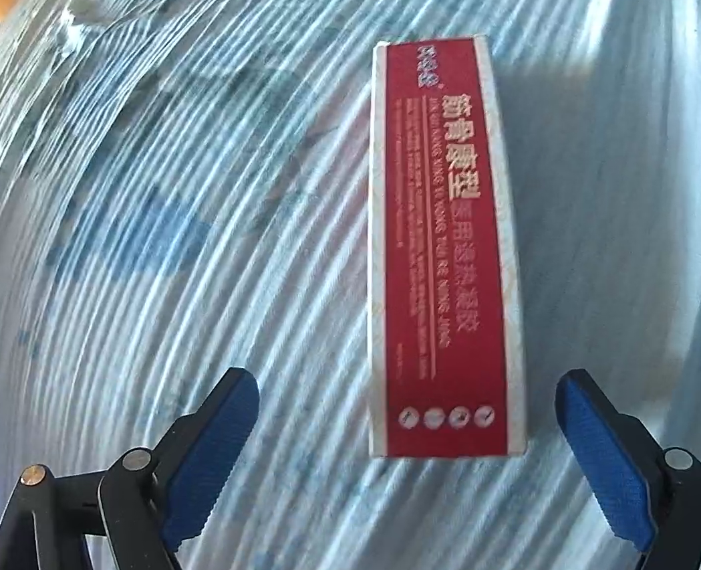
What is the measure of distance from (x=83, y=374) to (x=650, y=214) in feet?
0.909

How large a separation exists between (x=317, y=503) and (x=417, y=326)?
84 millimetres

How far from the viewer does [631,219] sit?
0.422ft

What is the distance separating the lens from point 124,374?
0.177 metres

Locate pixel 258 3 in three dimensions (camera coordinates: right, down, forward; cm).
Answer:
(-6.4, -17.3, 21.0)

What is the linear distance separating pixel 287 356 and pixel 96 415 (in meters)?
0.118

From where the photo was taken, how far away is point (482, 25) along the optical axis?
16.3cm

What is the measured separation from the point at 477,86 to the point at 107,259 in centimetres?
19.6

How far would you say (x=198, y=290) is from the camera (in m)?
0.173

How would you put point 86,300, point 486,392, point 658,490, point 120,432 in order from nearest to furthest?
point 658,490
point 486,392
point 120,432
point 86,300

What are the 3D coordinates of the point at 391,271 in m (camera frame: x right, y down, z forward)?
(0.012, -0.004, 0.115)

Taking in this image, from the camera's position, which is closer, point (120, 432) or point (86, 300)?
point (120, 432)

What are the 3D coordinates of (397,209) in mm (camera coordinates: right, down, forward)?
(14, -22, 119)

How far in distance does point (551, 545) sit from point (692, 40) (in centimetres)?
24.9

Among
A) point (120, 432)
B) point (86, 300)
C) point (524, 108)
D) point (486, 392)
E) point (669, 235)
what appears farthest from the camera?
point (86, 300)

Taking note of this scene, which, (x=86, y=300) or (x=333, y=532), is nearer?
(x=333, y=532)

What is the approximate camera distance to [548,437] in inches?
4.87

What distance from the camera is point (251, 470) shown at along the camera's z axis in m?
0.150

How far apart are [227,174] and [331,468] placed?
5.26 inches

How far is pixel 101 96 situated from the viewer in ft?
0.768

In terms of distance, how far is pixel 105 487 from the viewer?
6.6cm

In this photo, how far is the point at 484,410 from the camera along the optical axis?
3.94 inches

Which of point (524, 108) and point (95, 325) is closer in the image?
point (524, 108)
